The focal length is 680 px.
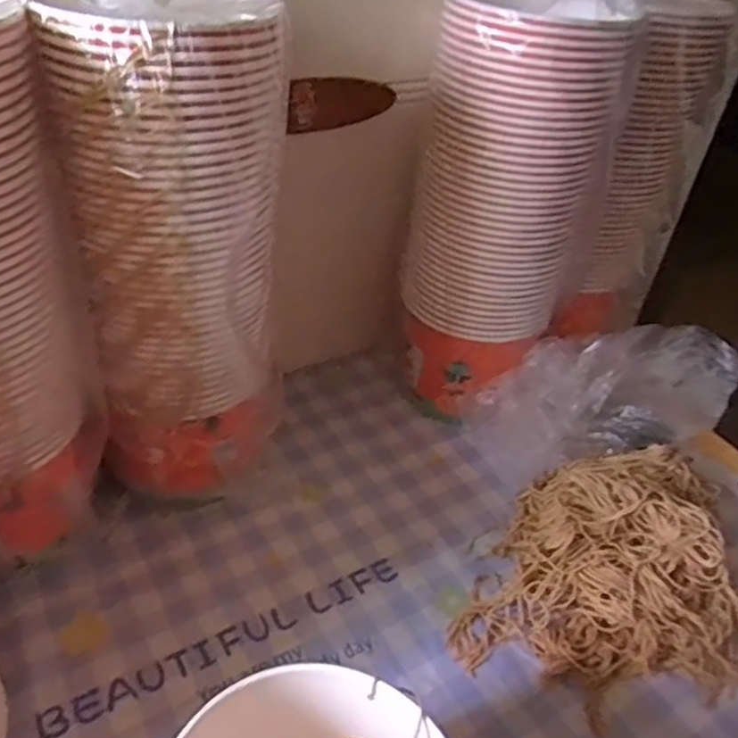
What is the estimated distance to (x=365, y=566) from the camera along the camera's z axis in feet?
2.073

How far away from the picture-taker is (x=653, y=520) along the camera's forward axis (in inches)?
24.85

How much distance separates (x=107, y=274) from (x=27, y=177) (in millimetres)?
83

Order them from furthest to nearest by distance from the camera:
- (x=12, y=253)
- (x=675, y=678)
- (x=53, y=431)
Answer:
(x=675, y=678) → (x=53, y=431) → (x=12, y=253)

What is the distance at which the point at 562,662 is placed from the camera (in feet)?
1.871

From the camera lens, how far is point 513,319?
706mm

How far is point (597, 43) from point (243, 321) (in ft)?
1.184

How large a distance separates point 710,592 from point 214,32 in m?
0.603

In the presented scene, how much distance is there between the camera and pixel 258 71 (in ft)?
1.385

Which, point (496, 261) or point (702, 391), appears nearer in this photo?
point (496, 261)

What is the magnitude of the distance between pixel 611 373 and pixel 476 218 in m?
0.237

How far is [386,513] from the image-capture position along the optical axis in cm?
68.1

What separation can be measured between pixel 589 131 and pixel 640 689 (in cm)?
47.4

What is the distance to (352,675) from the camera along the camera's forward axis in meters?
0.415

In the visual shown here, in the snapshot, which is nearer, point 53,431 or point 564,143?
point 53,431

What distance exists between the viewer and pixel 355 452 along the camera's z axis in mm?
748

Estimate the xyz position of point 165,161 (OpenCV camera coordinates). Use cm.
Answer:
(-13.0, -13.2, 42.5)

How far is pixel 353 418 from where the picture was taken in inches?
31.16

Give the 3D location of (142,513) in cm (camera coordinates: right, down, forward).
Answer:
(-21.3, 13.6, 63.6)

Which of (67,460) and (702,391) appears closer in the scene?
(67,460)

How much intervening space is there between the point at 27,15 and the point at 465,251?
1.380 feet

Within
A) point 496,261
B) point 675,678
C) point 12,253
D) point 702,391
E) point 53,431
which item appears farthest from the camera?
point 702,391

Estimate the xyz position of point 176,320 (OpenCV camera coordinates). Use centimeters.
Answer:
(-14.5, -3.6, 50.5)
